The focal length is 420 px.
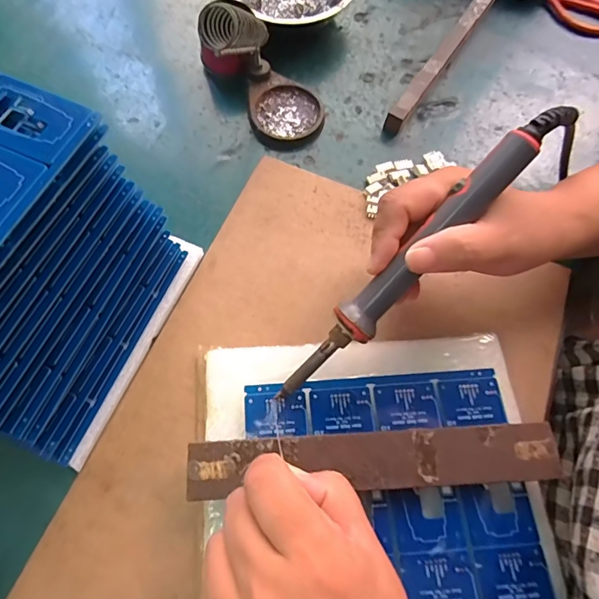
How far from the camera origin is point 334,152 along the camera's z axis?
368 millimetres

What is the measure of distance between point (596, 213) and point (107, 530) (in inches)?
13.60

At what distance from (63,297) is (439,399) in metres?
0.239

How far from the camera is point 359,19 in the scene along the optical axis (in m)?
0.419

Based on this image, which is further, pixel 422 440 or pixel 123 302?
pixel 123 302

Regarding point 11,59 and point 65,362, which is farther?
point 11,59

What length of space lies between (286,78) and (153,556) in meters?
0.391

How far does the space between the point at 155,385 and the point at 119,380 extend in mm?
25

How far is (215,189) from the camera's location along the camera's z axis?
0.351m

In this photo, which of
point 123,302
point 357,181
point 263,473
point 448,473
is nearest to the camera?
point 263,473

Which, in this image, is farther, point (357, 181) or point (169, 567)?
point (357, 181)

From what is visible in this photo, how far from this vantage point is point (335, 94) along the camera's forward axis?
388mm

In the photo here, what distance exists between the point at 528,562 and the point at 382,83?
14.99 inches

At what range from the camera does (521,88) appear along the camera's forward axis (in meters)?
0.394

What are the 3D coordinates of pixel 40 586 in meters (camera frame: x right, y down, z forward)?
(-0.152, 0.166, 0.256)

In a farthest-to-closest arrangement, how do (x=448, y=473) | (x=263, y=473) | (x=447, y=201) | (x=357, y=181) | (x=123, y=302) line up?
(x=357, y=181) > (x=123, y=302) > (x=448, y=473) > (x=447, y=201) > (x=263, y=473)

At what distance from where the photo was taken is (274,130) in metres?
0.369

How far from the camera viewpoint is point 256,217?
0.341m

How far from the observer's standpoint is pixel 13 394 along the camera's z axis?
0.232 m

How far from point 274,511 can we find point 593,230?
0.229 meters

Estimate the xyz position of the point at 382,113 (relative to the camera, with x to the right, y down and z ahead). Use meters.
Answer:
(0.077, -0.175, 0.383)

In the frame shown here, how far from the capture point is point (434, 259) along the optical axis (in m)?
0.216

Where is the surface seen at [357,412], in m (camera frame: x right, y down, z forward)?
(0.036, 0.069, 0.276)
